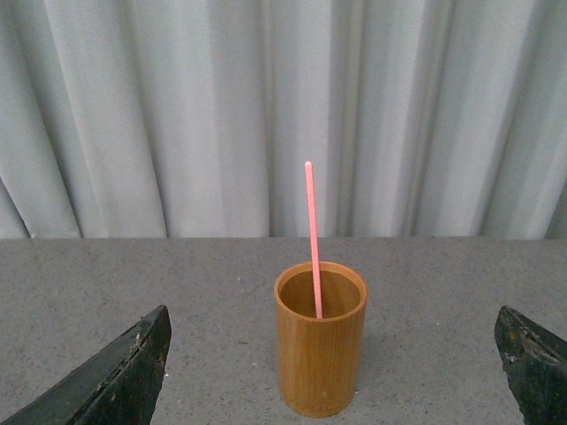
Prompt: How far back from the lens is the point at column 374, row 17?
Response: approx. 542 millimetres

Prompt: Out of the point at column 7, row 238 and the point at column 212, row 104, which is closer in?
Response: the point at column 212, row 104

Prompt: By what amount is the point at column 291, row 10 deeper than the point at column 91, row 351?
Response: approx. 70 millimetres

